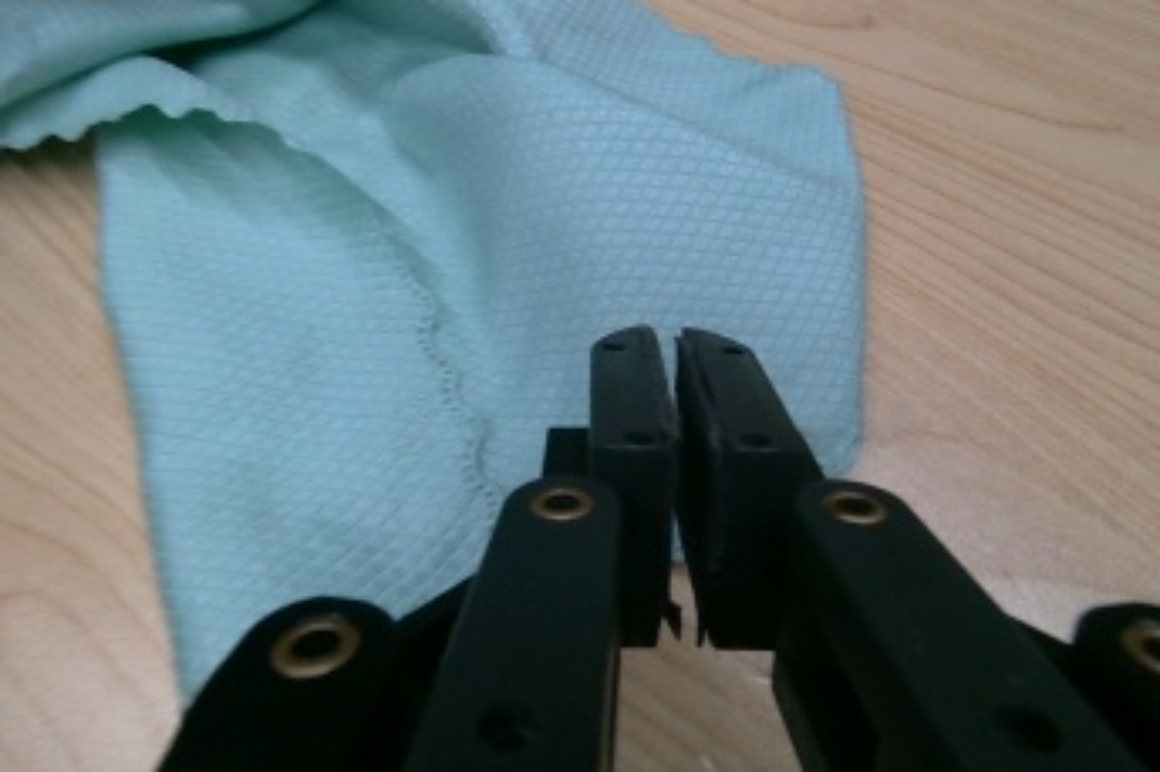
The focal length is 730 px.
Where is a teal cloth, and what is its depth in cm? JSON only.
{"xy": [446, 173], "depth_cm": 15.6}
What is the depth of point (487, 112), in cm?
14.8
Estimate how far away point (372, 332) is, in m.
0.141
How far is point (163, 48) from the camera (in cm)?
18.3
